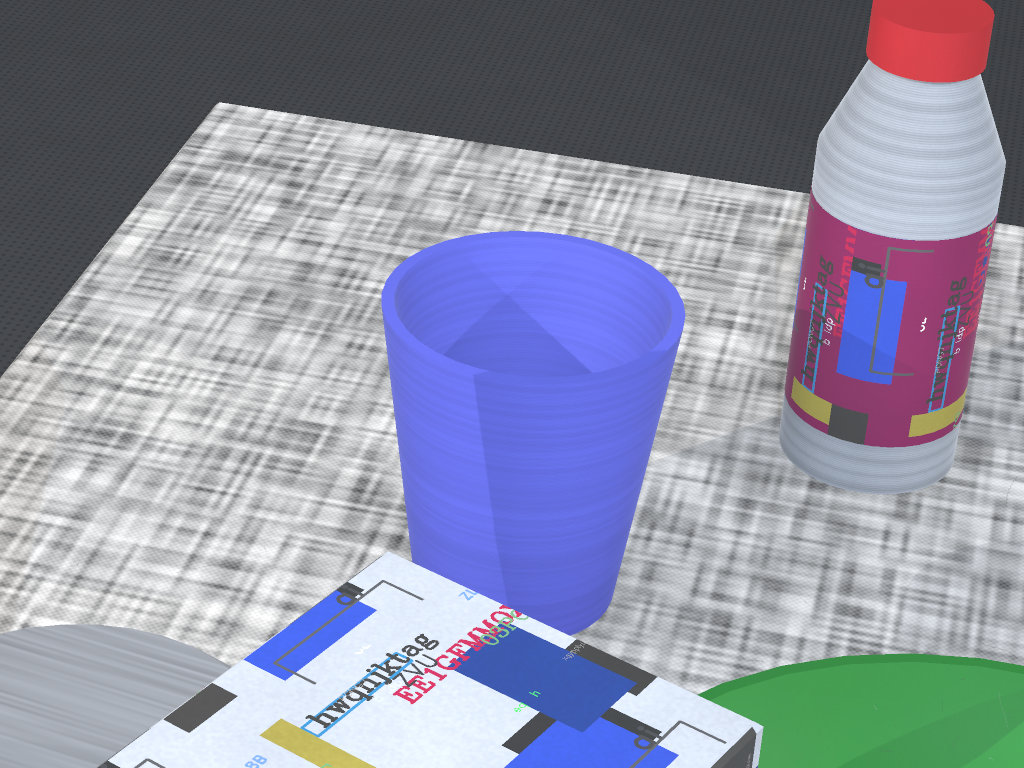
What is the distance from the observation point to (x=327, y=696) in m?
0.347

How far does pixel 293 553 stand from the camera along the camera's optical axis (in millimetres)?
640

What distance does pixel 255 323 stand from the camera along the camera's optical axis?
73.5cm

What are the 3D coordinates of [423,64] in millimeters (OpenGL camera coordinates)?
(-91, 330, -2636)

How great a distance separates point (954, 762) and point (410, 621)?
227mm

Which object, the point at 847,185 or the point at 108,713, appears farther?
the point at 847,185

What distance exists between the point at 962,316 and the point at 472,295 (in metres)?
0.130

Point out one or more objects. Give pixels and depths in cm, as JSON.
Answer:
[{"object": "bottle", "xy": [896, 255], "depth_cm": 64.0}]

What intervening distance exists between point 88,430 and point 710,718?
1.197 feet

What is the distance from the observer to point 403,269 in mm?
603

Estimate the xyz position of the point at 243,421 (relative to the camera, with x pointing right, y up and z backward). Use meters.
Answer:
(-0.073, -0.010, -0.691)

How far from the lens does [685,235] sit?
2.609ft

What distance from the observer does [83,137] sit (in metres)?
2.452

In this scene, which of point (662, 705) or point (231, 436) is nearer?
point (662, 705)

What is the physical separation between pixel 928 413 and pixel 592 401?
0.438 feet

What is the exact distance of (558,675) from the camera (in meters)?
0.354

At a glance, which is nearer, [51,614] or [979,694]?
[979,694]

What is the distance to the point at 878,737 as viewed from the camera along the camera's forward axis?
1.819 feet
